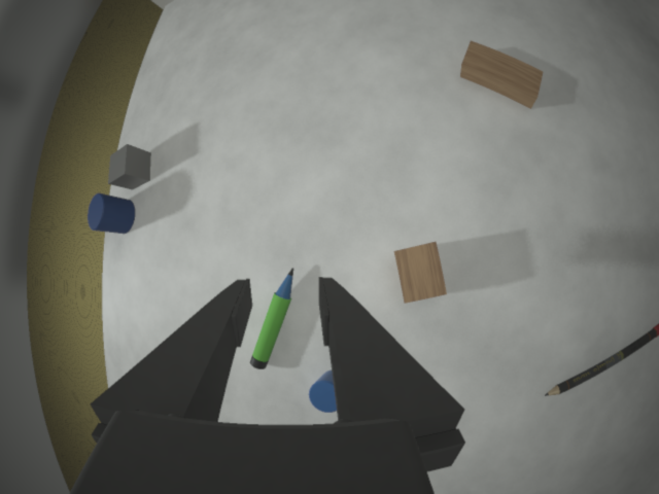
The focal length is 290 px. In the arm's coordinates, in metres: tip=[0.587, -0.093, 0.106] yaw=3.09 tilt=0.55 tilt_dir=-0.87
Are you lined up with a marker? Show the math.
Marker: pixel (272, 323)
Spot straight below the gripper: (330, 283)
Error right in the picture ≈ -0.044 m
Error up in the picture ≈ -0.031 m
Picture right, in the arm's axes = (cos(yaw), sin(yaw)) = (cos(3.09), sin(3.09)) = (-0.999, 0.052)
Picture up, in the arm's axes = (-sin(yaw), cos(yaw)) = (-0.052, -0.999)
Move = error right × picture right + error up × picture up = -0.044 × (-0.999, 0.052) + (-0.031) × (-0.052, -0.999) = (0.046, 0.029) m
Goal = tip + move = (0.587, -0.093) + (0.046, 0.029) = (0.633, -0.064) m
Distance to move = √(0.046² + 0.029²) = 0.054 m
Lined up (within 0.02 m)? 0.054 ≥ 0.02, so no
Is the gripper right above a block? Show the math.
Block: pixel (420, 272)
Spot straight below the gripper: (330, 283)
Error right in the picture ≈ 0.071 m
Error up in the picture ≈ 0.007 m
Picture right, in the arm's axes = (cos(yaw), sin(yaw)) = (cos(3.09), sin(3.09)) = (-0.999, 0.052)
Picture up, in the arm's axes = (-sin(yaw), cos(yaw)) = (-0.052, -0.999)
Move = error right × picture right + error up × picture up = 0.071 × (-0.999, 0.052) + 0.007 × (-0.052, -0.999) = (-0.071, -0.003) m
Goal = tip + move = (0.587, -0.093) + (-0.071, -0.003) = (0.516, -0.096) m
Distance to move = √((-0.071)² + (-0.003)²) = 0.071 m
Lined up (within 0.02 m)? 0.071 ≥ 0.02, so no
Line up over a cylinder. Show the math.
Cylinder: pixel (323, 393)
Spot straight below the gripper: (330, 283)
Error right in the picture ≈ 0.002 m
Error up in the picture ≈ -0.081 m
Picture right, in the arm's axes = (cos(yaw), sin(yaw)) = (cos(3.09), sin(3.09)) = (-0.999, 0.052)
Picture up, in the arm's axes = (-sin(yaw), cos(yaw)) = (-0.052, -0.999)
Move = error right × picture right + error up × picture up = 0.002 × (-0.999, 0.052) + (-0.081) × (-0.052, -0.999) = (0.002, 0.081) m
Goal = tip + move = (0.587, -0.093) + (0.002, 0.081) = (0.589, -0.012) m
Distance to move = √(0.002² + 0.081²) = 0.081 m
Lined up already (within 0.02 m)? 0.081 ≥ 0.02, so no
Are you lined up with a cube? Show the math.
Cube: pixel (130, 167)
Spot straight below the gripper: (330, 283)
Error right in the picture ≈ -0.227 m
Error up in the picture ≈ 0.136 m
Picture right, in the arm's axes = (cos(yaw), sin(yaw)) = (cos(3.09), sin(3.09)) = (-0.999, 0.052)
Picture up, in the arm's axes = (-sin(yaw), cos(yaw)) = (-0.052, -0.999)
Move = error right × picture right + error up × picture up = -0.227 × (-0.999, 0.052) + 0.136 × (-0.052, -0.999) = (0.220, -0.148) m
Goal = tip + move = (0.587, -0.093) + (0.220, -0.148) = (0.807, -0.241) m
Distance to move = √(0.220² + (-0.148)²) = 0.265 m
Lined up (within 0.02 m)? 0.265 ≥ 0.02, so no
